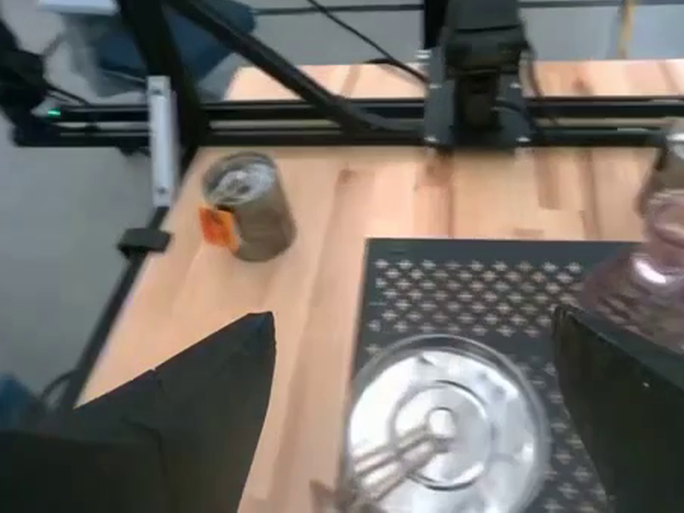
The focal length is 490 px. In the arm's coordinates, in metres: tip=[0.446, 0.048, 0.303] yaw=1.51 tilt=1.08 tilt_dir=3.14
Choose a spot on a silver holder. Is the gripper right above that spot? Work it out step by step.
Silver holder: at (444, 413)
Where the gripper would land: (425, 460)
Gap right in the image ≈ 0.008 m
Gap up in the image ≈ 0.017 m
Image right, in the arm's axes = (cos(yaw), sin(yaw)) = (cos(1.51), sin(1.51)) = (0.061, 0.998)
Image up, in the arm's axes = (-sin(yaw), cos(yaw)) = (-0.998, 0.061)
Move = gap right × image right + gap up × image up = 0.008 × (0.061, 0.998) + 0.017 × (-0.998, 0.061) = (-0.016, 0.009) m
Target = tip + move = (0.446, 0.048) + (-0.016, 0.009) = (0.430, 0.057) m
Length of the move = √((-0.016)² + 0.009²) = 0.018 m
Lined up (within 0.02 m)? 0.018 < 0.02, so yes
